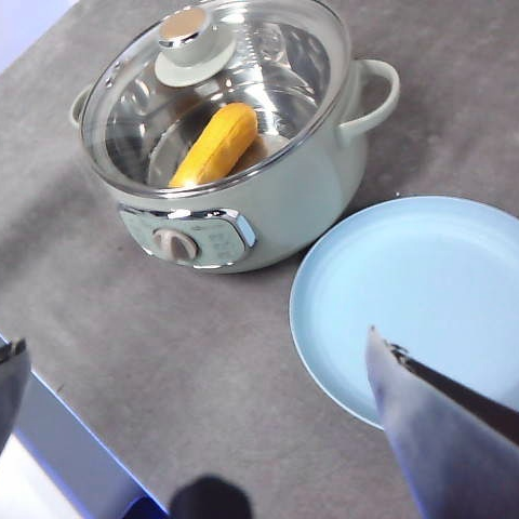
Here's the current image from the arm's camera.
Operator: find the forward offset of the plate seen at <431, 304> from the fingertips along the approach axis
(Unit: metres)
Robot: 0.23
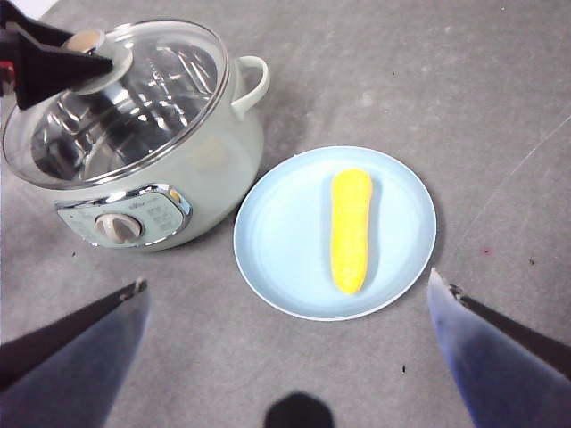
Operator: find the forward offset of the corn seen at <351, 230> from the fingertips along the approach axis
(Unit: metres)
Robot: 0.23
